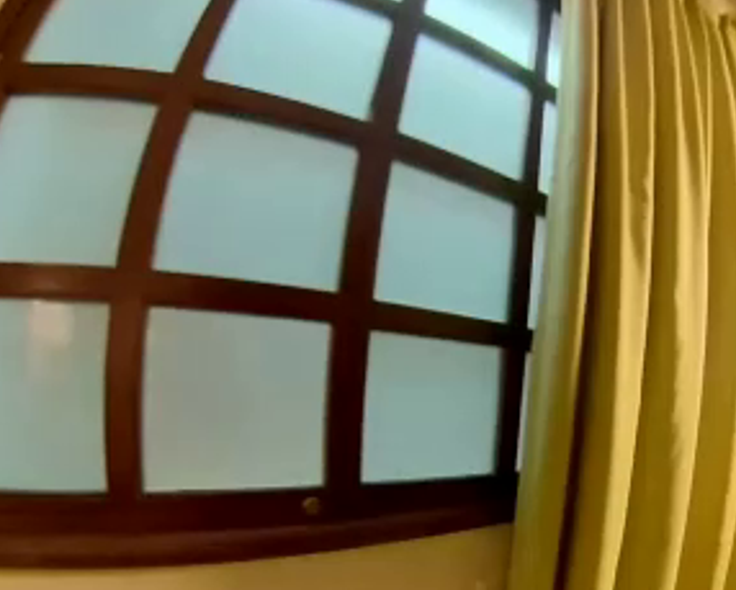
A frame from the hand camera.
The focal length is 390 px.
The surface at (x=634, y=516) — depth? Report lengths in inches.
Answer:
18 inches
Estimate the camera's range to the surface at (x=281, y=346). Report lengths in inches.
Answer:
21 inches
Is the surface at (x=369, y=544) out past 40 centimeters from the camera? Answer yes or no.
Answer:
yes
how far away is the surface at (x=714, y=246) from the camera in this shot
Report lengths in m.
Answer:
0.66 meters
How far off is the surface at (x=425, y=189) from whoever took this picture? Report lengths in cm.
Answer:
62 centimeters
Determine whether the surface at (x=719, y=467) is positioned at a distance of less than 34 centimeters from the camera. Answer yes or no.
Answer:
no
